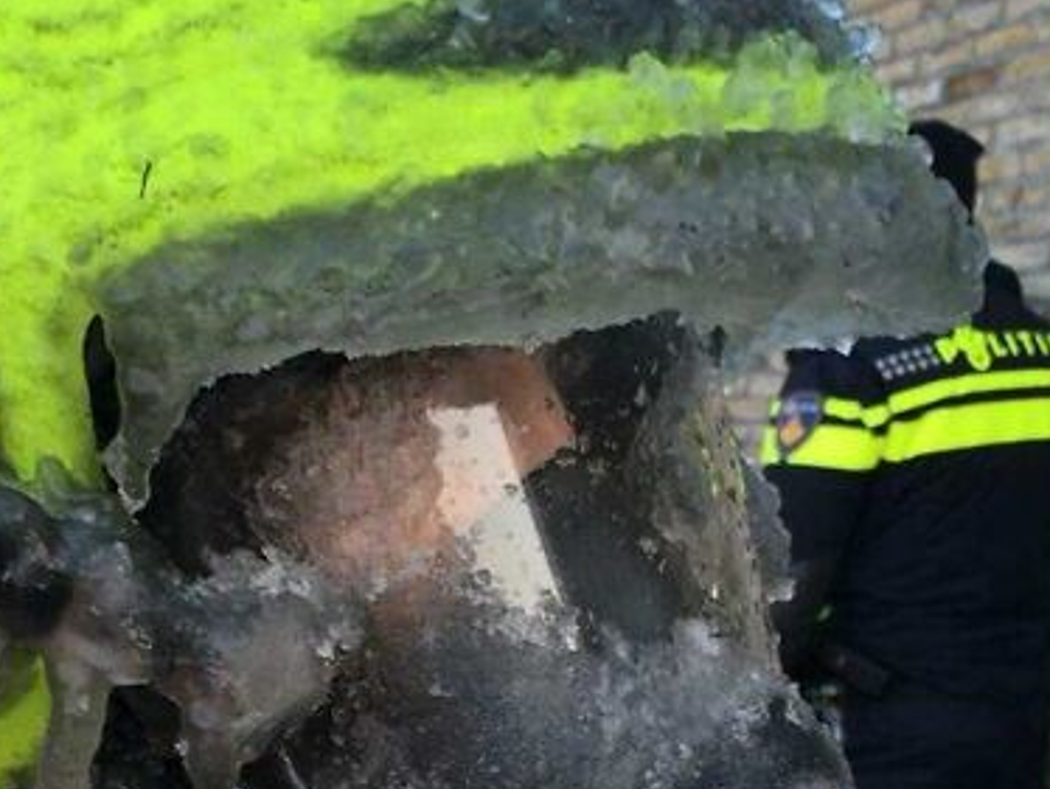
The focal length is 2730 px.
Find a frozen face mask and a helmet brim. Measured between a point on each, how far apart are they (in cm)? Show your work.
Frozen face mask: pixel (540, 697), depth ≈ 77.3 cm
Helmet brim: pixel (548, 268), depth ≈ 69.3 cm
Gap in the image plane ≈ 10.8 cm
Depth gap = 77.3 - 69.3 = 8.0 cm
Straight-line distance = sqrt(gap in the image plane^2 + depth gap^2) = sqrt(10.8^2 + 8.0^2) = 13.4 cm
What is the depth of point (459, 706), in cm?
77.2
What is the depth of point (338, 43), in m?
0.692
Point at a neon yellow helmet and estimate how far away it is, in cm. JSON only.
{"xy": [284, 77], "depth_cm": 69.1}
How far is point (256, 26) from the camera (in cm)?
69.2
